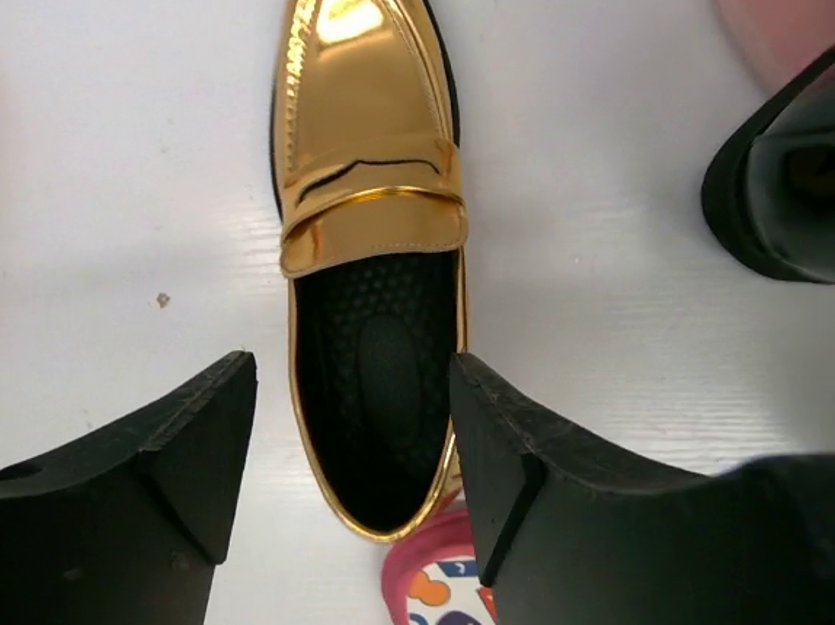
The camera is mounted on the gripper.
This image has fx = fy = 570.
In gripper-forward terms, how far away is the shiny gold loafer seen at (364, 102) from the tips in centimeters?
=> Approximately 13.2 cm.
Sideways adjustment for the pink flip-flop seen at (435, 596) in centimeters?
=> Close to 3.6 cm right.
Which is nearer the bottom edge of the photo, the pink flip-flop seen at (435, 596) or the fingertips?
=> The pink flip-flop seen at (435, 596) is nearer the bottom of the photo than the fingertips.
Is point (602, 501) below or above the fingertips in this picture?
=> Point (602, 501) appears below the fingertips in the picture.
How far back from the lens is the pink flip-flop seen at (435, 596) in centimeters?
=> It's 27.8 cm away.
